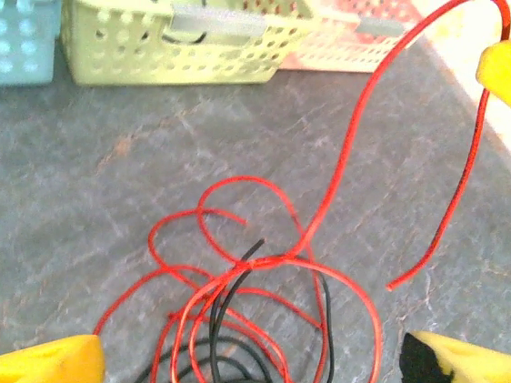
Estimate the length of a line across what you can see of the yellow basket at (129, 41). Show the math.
Real size ≈ 19.8 cm
Edges: (63, 42), (300, 42)
Size in pixels = 300 - 63 = 237 px
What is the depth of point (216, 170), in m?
0.302
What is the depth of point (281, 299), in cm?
27.1
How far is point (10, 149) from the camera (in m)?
0.235
